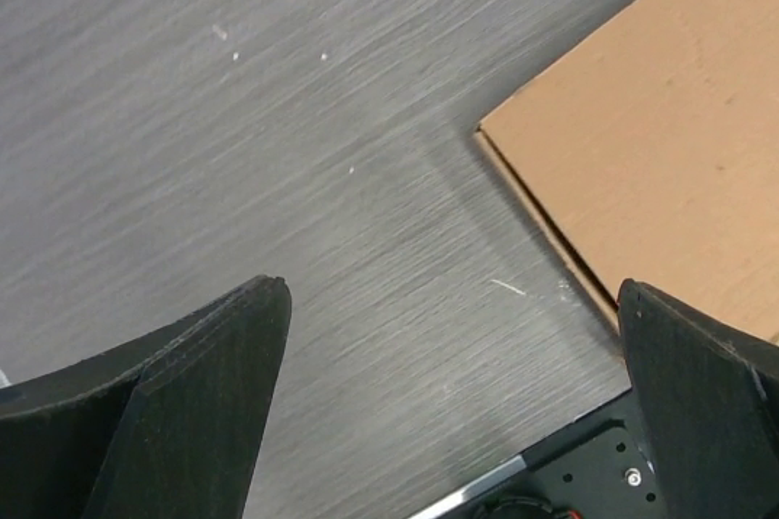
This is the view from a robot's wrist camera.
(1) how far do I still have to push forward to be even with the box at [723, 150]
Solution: Around 13.8 centimeters
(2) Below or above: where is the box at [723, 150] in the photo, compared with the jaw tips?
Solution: Above
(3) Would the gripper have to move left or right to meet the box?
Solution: Right
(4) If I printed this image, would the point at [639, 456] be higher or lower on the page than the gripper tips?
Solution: Lower
